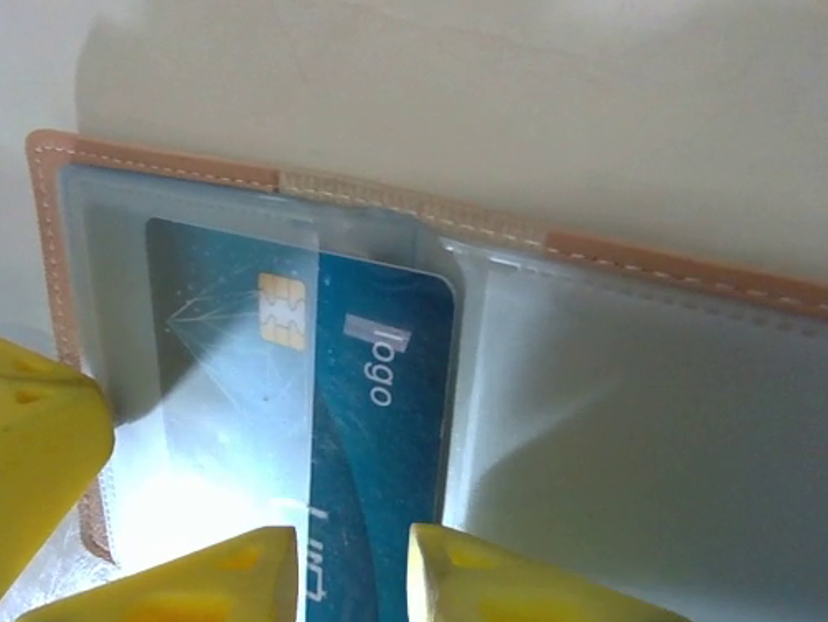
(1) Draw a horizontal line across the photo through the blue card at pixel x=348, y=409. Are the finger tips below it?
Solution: yes
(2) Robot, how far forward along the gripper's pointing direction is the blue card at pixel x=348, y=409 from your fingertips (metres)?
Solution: 0.016 m
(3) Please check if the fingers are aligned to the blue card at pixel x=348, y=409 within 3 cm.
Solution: yes
